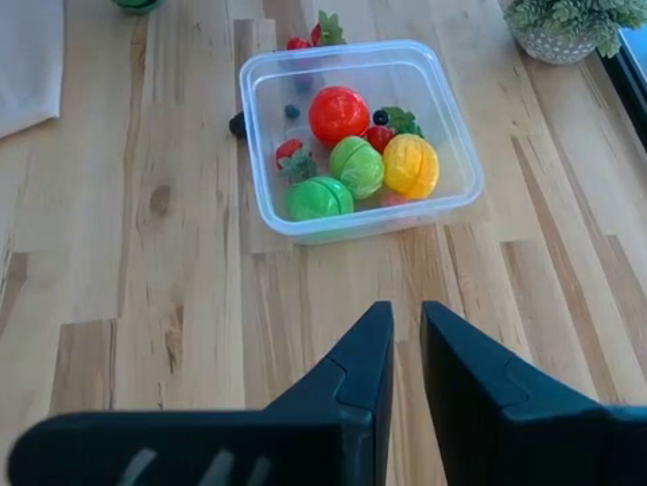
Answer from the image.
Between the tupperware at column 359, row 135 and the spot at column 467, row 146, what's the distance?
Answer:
roughly 9.8 cm
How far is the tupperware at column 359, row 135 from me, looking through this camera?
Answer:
roughly 39.7 cm
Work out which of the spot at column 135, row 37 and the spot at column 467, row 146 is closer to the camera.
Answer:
the spot at column 467, row 146
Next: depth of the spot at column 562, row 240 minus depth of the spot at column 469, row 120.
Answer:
roughly -6.4 cm
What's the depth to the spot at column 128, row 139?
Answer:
roughly 44.4 cm
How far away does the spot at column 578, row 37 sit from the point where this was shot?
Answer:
roughly 42.7 cm
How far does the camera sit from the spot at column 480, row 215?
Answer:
roughly 40.5 cm
